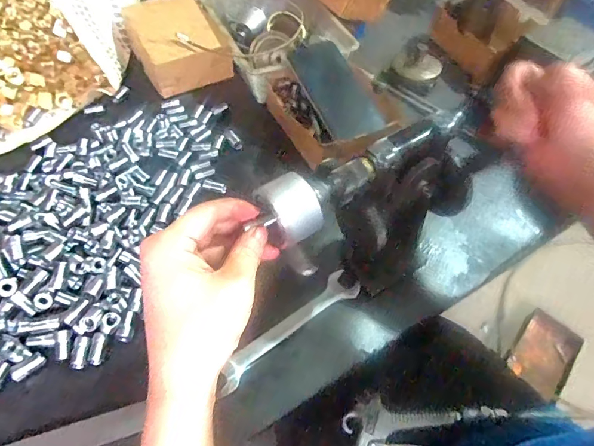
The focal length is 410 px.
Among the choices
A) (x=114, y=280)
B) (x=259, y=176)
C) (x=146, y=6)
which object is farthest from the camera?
(x=146, y=6)

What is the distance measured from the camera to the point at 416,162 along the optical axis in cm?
34.8

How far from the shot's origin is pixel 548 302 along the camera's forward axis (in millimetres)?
1095

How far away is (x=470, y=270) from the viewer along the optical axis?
467mm

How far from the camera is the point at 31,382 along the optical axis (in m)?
0.361

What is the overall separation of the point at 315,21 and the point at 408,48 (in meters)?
0.215

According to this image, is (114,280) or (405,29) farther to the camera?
(405,29)

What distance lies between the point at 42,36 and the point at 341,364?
2.135ft

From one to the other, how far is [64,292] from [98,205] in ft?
0.365

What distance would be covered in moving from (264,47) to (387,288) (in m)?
0.395

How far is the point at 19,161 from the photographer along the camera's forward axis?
0.529 metres

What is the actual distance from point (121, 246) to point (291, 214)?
246mm

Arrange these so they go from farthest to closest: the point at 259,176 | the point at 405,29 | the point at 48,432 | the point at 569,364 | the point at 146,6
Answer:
1. the point at 569,364
2. the point at 405,29
3. the point at 146,6
4. the point at 259,176
5. the point at 48,432

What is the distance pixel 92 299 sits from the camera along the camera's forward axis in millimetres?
393

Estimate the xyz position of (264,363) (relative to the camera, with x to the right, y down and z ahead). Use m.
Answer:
(-0.030, 0.131, 0.387)

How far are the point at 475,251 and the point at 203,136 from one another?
0.372 meters

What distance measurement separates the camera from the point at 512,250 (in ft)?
1.596

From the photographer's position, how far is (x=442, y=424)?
0.462 meters

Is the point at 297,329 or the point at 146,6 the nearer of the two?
the point at 297,329

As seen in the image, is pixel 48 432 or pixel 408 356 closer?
pixel 48 432

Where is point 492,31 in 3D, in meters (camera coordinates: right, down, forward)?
(0.332, -0.325, 0.711)

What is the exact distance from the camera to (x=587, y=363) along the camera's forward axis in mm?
1043

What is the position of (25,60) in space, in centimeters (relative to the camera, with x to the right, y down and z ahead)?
(-39.5, -23.6, 59.7)
